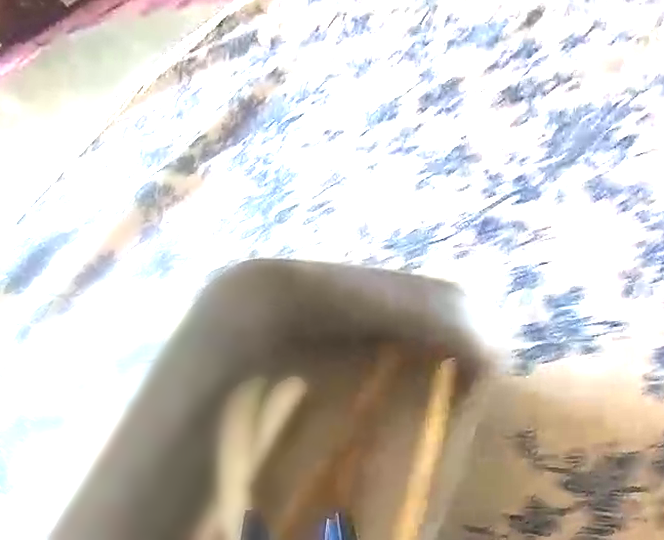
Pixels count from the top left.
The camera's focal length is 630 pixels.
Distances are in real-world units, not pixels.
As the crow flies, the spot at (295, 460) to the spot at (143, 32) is 67.6cm.
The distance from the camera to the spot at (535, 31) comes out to 48.1cm.
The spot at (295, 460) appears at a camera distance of 24.6cm.
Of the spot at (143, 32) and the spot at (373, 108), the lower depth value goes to the spot at (373, 108).
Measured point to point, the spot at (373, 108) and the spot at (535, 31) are 16.8cm apart.
